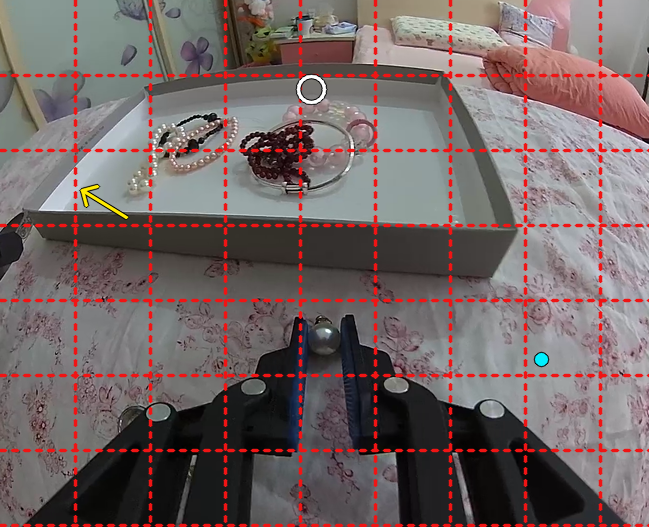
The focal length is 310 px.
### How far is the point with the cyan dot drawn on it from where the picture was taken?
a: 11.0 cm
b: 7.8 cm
a

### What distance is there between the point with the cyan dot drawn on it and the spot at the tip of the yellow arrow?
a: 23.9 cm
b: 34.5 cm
b

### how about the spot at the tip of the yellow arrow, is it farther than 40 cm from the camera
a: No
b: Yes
a

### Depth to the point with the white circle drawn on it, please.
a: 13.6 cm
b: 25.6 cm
b

